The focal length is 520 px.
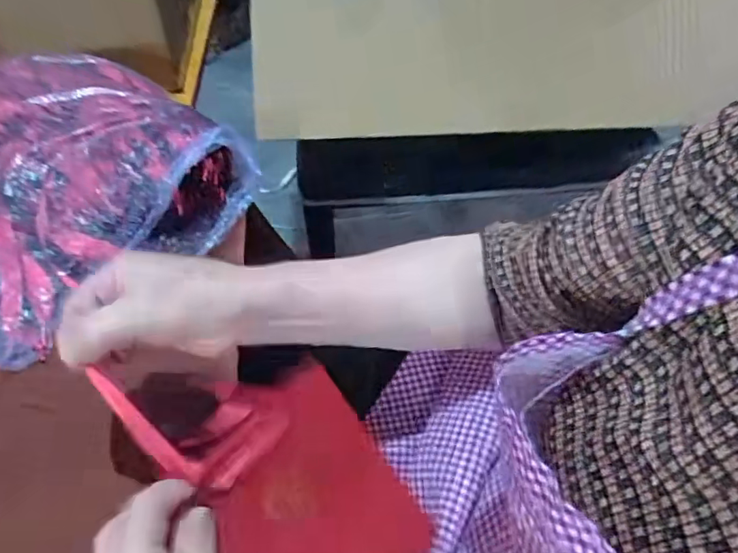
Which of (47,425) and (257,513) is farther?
(47,425)

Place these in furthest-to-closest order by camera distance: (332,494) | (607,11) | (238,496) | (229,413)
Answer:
(607,11), (229,413), (332,494), (238,496)

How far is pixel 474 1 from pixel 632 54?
1.006 feet

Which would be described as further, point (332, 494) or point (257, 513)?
point (332, 494)

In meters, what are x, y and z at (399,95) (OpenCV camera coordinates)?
(0.044, -0.269, 0.772)

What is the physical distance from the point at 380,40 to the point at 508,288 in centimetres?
41.7

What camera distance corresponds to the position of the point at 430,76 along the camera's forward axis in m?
0.747

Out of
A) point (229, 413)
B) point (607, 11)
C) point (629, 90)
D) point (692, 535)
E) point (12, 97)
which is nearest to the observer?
point (692, 535)

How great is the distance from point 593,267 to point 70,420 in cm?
38.8

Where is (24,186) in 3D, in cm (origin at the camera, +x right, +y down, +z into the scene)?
(-29.2, -7.7, 41.8)

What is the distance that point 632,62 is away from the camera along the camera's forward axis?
80.3 centimetres

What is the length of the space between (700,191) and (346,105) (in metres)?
0.594

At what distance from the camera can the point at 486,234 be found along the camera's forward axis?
39.4 centimetres

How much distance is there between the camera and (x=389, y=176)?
2.206 feet

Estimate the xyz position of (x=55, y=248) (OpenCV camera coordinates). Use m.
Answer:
(-0.266, -0.024, 0.423)

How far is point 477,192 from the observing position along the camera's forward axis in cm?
70.5

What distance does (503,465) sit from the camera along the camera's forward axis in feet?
1.276

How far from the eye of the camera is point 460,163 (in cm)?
66.8

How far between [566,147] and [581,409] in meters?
0.457

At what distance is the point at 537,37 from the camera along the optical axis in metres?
0.725

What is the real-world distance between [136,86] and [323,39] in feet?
0.733

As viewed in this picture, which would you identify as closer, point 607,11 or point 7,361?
point 7,361

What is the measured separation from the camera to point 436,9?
2.026ft
